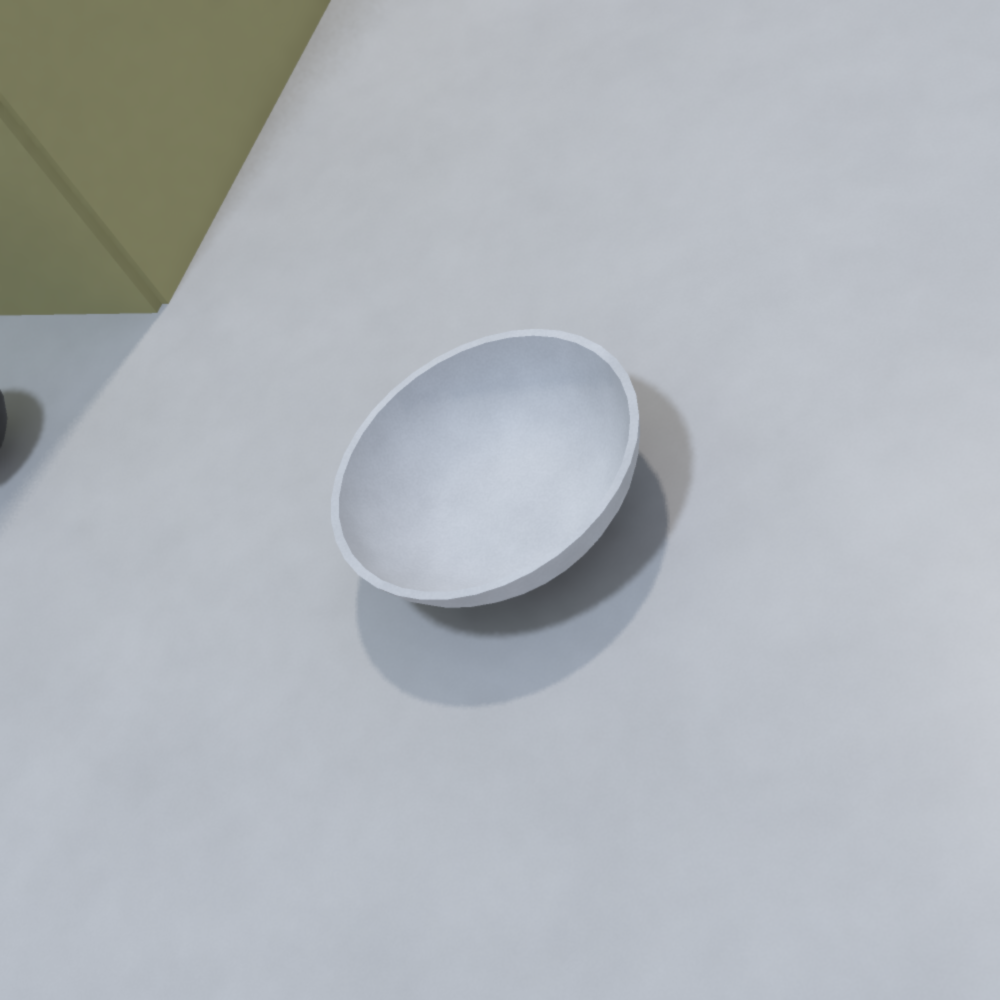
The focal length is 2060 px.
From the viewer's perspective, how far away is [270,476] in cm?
75.7

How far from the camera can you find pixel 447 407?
2.338 ft

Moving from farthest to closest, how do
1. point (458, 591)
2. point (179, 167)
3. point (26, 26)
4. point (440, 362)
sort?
point (179, 167) → point (26, 26) → point (440, 362) → point (458, 591)

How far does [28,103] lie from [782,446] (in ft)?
1.047

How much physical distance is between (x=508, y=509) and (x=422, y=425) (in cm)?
4.6

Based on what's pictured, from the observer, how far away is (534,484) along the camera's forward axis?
0.693 m

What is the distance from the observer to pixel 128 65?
821 mm

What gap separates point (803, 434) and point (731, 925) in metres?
0.171

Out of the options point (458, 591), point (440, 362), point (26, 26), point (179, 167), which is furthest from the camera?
point (179, 167)

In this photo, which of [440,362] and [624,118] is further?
[624,118]

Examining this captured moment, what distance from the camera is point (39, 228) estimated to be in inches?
32.39

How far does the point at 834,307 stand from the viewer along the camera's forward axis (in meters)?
0.690

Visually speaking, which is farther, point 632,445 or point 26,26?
point 26,26

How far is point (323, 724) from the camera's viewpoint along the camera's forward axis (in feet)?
2.209

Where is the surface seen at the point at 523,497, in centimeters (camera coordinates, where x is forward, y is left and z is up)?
(69.1, -0.8, 0.1)

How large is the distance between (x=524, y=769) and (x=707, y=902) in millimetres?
80

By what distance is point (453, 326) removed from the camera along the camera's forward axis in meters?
0.765

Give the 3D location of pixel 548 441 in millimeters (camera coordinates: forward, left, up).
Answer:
(702, -17, 20)

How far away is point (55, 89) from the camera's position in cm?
78.7

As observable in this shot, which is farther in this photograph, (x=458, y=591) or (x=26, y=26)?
(x=26, y=26)

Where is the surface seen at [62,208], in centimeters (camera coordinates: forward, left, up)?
(80.5, 17.1, 11.4)

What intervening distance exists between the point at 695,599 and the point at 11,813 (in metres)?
0.251

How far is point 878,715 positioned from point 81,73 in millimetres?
411
